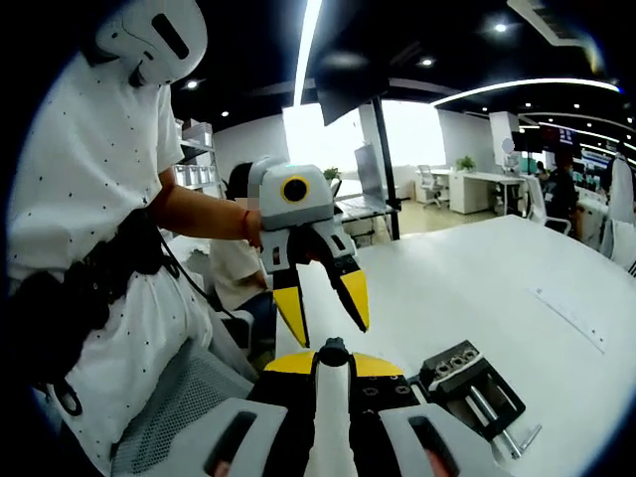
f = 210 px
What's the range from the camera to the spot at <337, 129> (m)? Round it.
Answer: 4.0 m.
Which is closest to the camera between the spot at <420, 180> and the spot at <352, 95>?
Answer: The spot at <352, 95>.
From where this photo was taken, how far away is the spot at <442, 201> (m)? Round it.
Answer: 3.8 m.
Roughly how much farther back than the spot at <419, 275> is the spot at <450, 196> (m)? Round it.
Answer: 3.0 m.
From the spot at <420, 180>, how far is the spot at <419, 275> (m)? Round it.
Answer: 4.5 m.
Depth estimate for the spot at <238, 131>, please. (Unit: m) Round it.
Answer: 3.8 m.
